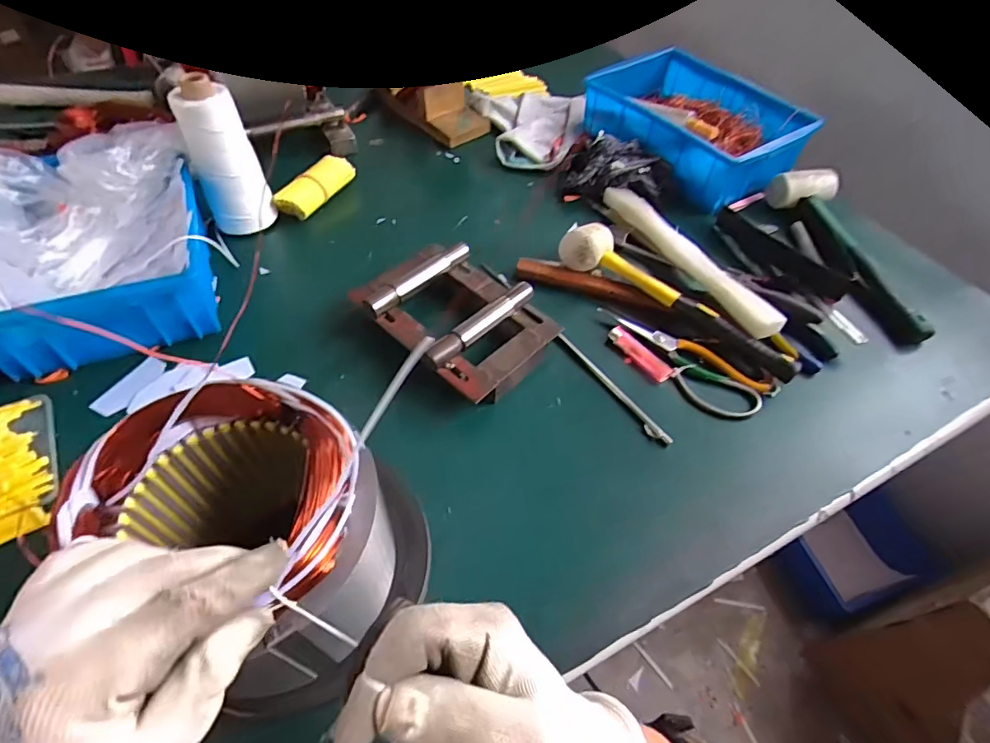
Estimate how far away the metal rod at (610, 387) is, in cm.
50.8
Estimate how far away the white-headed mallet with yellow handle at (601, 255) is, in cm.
55.8
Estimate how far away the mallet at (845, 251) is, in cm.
63.6
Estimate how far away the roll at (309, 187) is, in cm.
67.3
